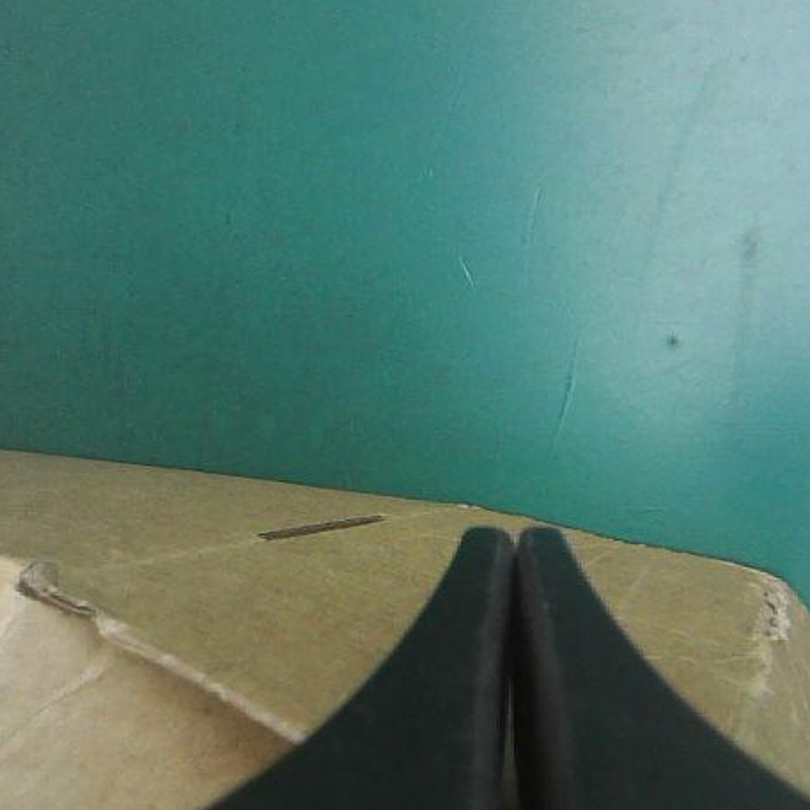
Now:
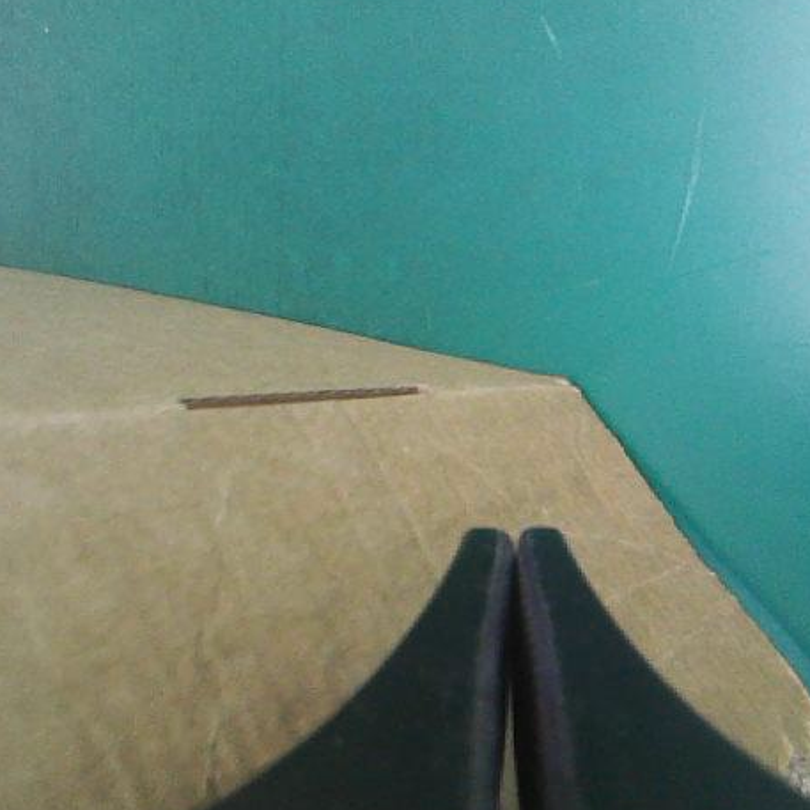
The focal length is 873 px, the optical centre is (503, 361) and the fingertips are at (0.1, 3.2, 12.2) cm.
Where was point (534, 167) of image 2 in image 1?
[446, 364]
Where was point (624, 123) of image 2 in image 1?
[521, 339]
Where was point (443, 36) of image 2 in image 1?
[373, 259]
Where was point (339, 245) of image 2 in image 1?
[267, 414]
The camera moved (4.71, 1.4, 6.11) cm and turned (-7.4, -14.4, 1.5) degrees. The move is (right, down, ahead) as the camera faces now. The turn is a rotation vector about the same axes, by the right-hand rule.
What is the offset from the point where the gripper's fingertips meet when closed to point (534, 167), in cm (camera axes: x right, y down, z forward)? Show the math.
In image 1: (446, 364)
Lens distortion: small
Without the rotation = (446, 364) rotated by (7.4, 14.4, -1.5) degrees = (667, 248)
Shift in x = 667 - 534 = 133 px
Pixels from centre = 667 - 503 = 164 px
Depth = (focal length * move right - pixels from centre * move ahead) / shift = (873 * 4.71 - 164 * 6.11) / 133 = (4111.83 - 1002.04) / 133 = 3109.79 / 133 = 23.4 cm
Right of the camera = (x - centre x) * depth / focal length = (534 - 503) * 23.4 / 873 = 0.8 cm
Down from the camera = (y - centre y) * depth / focal length = (167 - 361) * 23.4 / 873 = -5.2 cm
From the fingertips = (right, down, depth) - fingertips = (0.8, -5.2, 23.4) - (0.1, 3.2, 12.2) = (0.7, -8.4, 11.2) cm
Would closing now pinch that exact spot? no
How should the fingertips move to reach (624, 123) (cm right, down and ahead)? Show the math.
In image 1: (521, 339)
Lens distortion: small
Without the rotation = (521, 339) rotated by (7.4, 14.4, -1.5) degrees = (746, 218)
Shift in x = 746 - 624 = 122 px
Pixels from centre = 746 - 503 = 243 px
Depth = (focal length * move right - pixels from centre * move ahead) / shift = (873 * 4.71 - 243 * 6.11) / 122 = (4111.83 - 1484.73) / 122 = 2627.1 / 122 = 21.5 cm
Right of the camera = (x - centre x) * depth / focal length = (624 - 503) * 21.5 / 873 = 3.0 cm
Down from the camera = (y - centre y) * depth / focal length = (123 - 361) * 21.5 / 873 = -5.9 cm
From the fingertips = (right, down, depth) - fingertips = (3.0, -5.9, 21.5) - (0.1, 3.2, 12.2) = (2.9, -9.1, 9.3) cm
Would closing now pinch that exact spot? no
